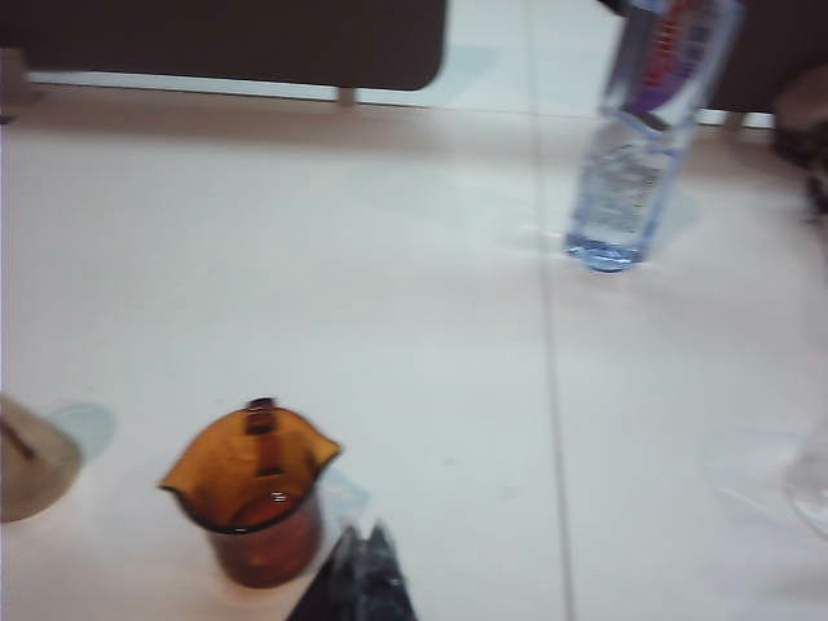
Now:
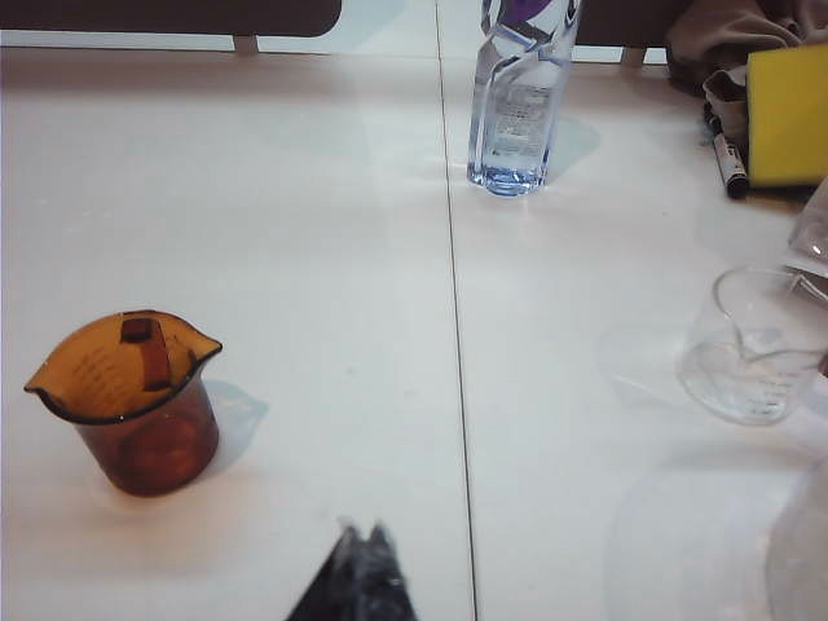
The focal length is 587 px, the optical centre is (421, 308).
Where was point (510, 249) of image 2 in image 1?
[608, 333]
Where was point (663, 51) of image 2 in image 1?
[765, 115]
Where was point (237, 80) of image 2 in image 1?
[336, 133]
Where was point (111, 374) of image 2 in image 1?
[232, 462]
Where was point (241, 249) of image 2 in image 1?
[342, 318]
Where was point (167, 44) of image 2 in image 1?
[270, 92]
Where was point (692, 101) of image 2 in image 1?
[796, 171]
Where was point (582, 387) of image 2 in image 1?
[688, 500]
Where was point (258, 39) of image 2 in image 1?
[360, 91]
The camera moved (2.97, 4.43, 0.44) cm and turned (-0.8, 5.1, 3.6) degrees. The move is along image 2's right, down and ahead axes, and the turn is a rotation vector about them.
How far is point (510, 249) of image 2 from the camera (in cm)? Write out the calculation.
Same point in image 1: (608, 333)
Lens distortion: small
Corrected for the turn = (608, 333) rotated by (0.8, -5.1, -3.6) degrees = (553, 314)
Parallax in y = 314 - 249 = 65 px
Pixels from centre = 314 - 308 = 6 px
Depth = (focal length * move down - pixels from centre * move ahead) / parallax = (587 * 4.43 - 6 * 0.44) / 65 = (2600.41 - 2.64) / 65 = 2597.77 / 65 = 40.0 cm
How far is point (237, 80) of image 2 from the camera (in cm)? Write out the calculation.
Same point in image 1: (336, 133)
Lens distortion: small
Corrected for the turn = (336, 133) rotated by (0.8, -5.1, -3.6) degrees = (270, 128)
Parallax in y = 128 - 80 = 48 px
Pixels from centre = 128 - 308 = -180 px
Depth = (focal length * move down - pixels from centre * move ahead) / parallax = (587 * 4.43 - (-180) * 0.44) / 48 = (2600.41 - (-79.2)) / 48 = 2679.61 / 48 = 55.8 cm
